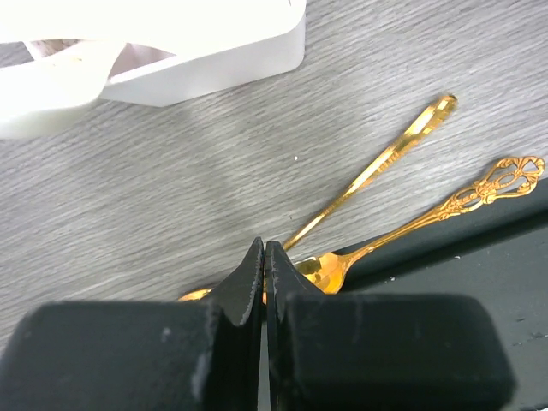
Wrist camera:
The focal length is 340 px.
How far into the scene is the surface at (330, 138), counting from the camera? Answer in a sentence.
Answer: The distance from the camera to the surface at (330, 138) is 182 mm.
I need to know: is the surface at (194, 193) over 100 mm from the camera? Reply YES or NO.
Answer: YES
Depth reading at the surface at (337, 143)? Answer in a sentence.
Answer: The camera sees the surface at (337, 143) at a depth of 182 mm.
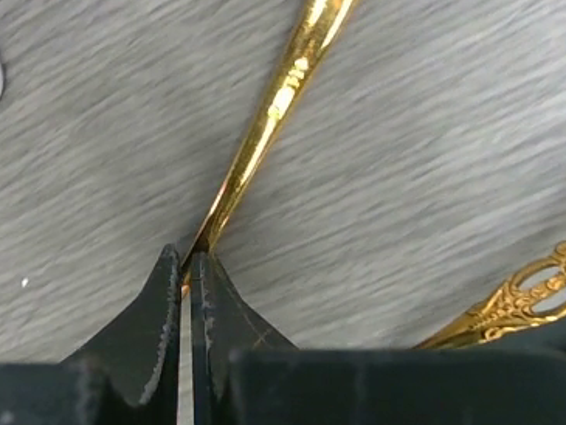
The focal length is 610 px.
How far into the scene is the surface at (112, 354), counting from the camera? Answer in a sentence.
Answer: The distance from the camera to the surface at (112, 354) is 84 mm.
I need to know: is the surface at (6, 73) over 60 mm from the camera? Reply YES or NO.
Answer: YES
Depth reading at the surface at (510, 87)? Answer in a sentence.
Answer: The camera sees the surface at (510, 87) at a depth of 137 mm.
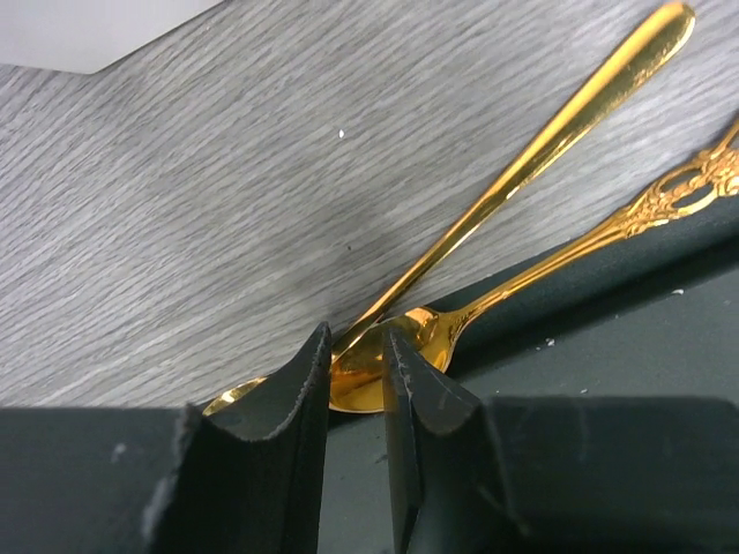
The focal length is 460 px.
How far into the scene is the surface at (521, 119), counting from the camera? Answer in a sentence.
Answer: The distance from the camera to the surface at (521, 119) is 121 mm.
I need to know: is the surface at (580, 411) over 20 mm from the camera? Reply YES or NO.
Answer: YES
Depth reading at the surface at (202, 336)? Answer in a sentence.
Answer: The camera sees the surface at (202, 336) at a depth of 163 mm.
